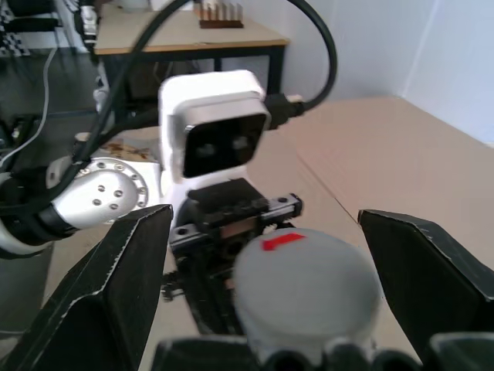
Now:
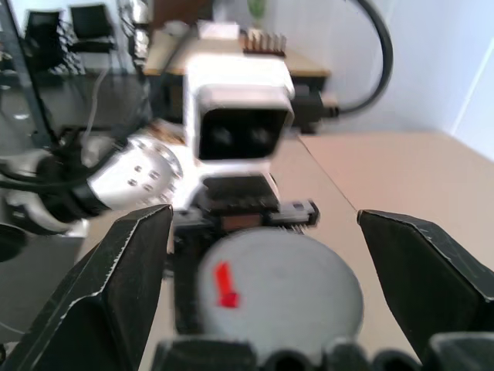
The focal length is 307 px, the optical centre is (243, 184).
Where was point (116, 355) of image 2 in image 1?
on the gripper
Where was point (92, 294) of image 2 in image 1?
on the gripper
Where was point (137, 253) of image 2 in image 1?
on the gripper
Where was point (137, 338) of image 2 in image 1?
on the gripper
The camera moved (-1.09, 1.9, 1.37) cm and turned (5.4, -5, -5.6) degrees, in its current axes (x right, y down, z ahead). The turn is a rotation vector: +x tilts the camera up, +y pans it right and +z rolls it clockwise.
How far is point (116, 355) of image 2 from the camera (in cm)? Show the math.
Same point in image 1: it moves with the camera, so can't triangulate
Depth ≈ 6.3 cm
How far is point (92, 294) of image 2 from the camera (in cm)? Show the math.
Same point in image 1: it moves with the camera, so can't triangulate
Depth ≈ 5.7 cm
